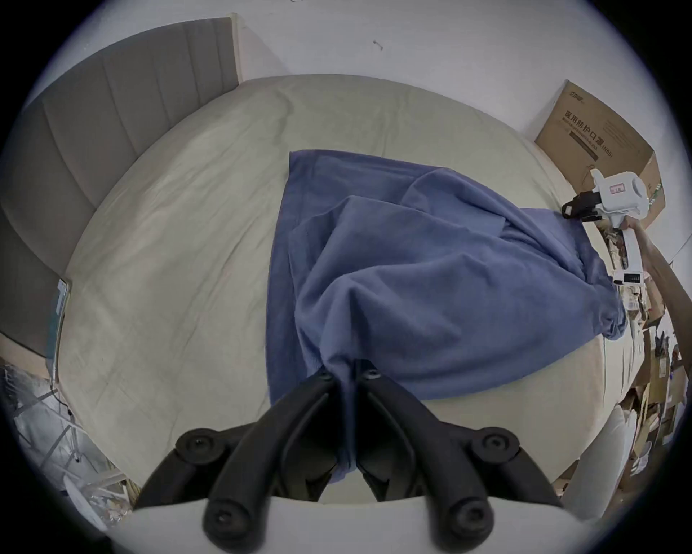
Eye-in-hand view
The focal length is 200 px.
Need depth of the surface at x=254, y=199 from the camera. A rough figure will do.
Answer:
7 in
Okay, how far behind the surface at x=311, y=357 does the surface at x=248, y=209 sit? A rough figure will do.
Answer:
2 in
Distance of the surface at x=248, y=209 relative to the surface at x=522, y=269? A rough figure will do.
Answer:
11 in
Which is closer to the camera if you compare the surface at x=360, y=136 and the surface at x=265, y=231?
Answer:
The surface at x=265, y=231
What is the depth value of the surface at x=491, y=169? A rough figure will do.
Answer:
11 in
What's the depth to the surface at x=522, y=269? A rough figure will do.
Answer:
6 in
